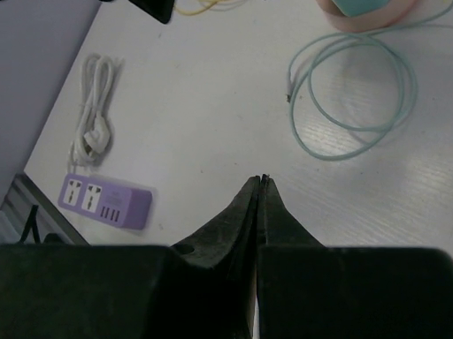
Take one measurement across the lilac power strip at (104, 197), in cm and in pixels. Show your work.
Real span ≈ 4.9 cm
Edge pixels: (99, 220), (109, 181)
Apparent span = sqrt((109 - 99)^2 + (220 - 181)^2) = 40 px
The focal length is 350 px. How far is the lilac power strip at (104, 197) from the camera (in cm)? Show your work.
Distance from the camera = focal length * real span / apparent span = 350 * 4.9 / 40 = 42.9 cm
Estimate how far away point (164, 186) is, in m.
0.425
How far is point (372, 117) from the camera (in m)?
0.308
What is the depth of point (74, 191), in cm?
47.1
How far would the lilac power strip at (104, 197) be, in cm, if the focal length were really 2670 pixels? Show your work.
Distance from the camera = focal length * real span / apparent span = 2670 * 4.9 / 40 = 327.1 cm
